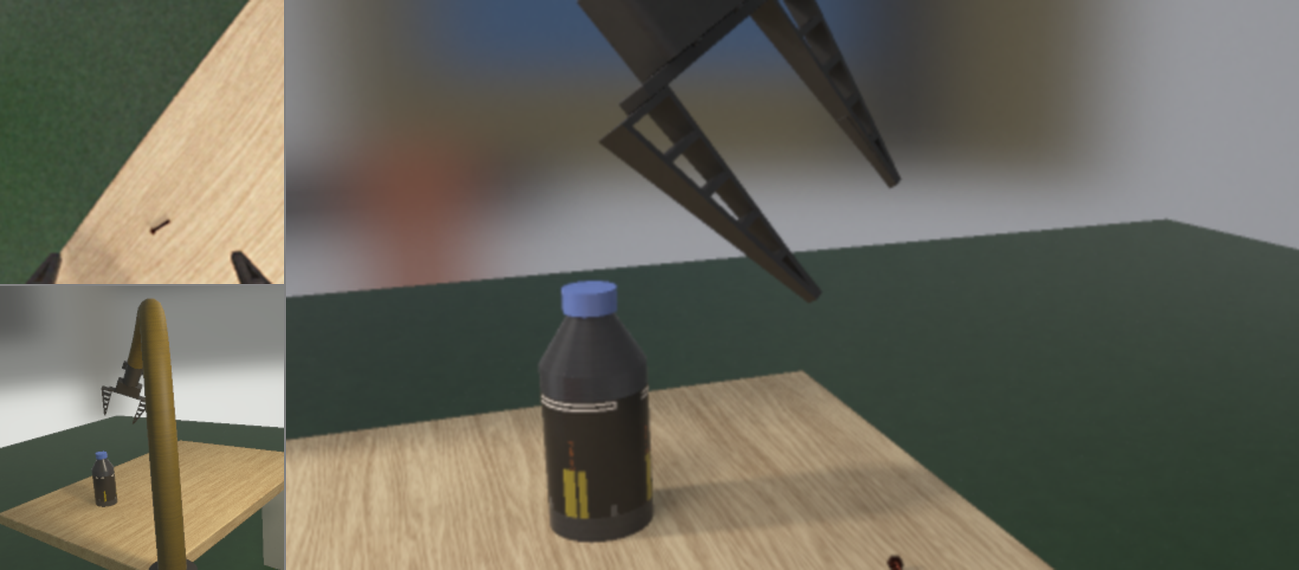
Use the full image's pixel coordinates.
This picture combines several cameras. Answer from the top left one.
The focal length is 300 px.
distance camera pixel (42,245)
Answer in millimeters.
1440 millimeters
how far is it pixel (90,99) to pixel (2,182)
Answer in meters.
0.727 meters
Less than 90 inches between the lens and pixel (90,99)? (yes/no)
yes
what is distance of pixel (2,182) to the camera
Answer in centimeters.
162.3 centimeters
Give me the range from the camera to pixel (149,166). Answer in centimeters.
35.2 centimeters
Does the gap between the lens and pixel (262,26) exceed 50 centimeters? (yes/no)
no
